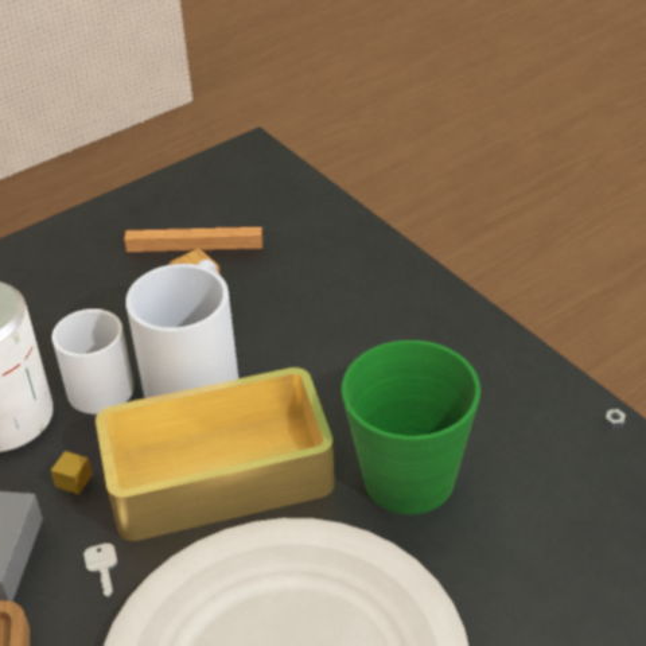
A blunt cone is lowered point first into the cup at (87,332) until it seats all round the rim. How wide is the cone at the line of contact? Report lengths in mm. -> 46
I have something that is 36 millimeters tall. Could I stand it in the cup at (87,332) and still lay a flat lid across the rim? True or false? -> True
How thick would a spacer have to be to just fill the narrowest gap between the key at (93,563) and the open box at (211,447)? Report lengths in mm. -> 10
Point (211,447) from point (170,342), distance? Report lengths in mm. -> 86
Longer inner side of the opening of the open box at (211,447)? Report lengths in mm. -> 142
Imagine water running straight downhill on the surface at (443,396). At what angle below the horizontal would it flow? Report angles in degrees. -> 81
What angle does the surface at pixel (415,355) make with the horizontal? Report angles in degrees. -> 81
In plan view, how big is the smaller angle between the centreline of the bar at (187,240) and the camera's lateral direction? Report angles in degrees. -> 0
